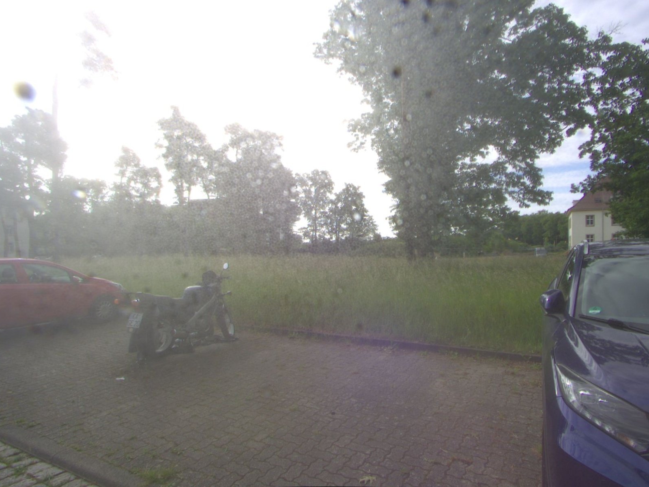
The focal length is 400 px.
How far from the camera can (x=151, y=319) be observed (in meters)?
5.35

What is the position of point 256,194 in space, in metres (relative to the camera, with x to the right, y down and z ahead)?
(-10.63, -7.38, 62.59)

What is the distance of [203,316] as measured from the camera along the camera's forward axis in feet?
20.7

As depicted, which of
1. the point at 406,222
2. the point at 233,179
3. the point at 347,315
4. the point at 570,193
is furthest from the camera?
the point at 233,179

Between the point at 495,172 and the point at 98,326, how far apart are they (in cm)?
2511

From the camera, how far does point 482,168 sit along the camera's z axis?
29209mm

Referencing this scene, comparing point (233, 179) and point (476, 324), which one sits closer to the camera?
point (476, 324)

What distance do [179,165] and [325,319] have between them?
47574 millimetres

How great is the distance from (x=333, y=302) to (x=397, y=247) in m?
73.0

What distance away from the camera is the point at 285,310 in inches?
310

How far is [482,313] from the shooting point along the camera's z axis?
647 centimetres

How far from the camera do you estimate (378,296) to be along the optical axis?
24.7ft

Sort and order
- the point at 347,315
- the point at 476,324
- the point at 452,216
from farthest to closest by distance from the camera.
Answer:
the point at 452,216 → the point at 347,315 → the point at 476,324

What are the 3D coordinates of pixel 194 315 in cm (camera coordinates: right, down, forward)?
(-200, 106, 613)

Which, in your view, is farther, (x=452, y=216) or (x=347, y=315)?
(x=452, y=216)

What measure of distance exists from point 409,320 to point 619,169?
44999mm

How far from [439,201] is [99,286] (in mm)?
20389

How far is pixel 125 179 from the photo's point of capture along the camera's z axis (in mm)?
75262

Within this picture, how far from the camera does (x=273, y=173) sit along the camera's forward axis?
175 feet

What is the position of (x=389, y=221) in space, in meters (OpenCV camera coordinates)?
(4.63, -1.47, 28.38)

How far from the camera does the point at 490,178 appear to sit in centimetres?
2592

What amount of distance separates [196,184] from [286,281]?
177 ft

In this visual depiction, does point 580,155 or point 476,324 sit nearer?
point 476,324
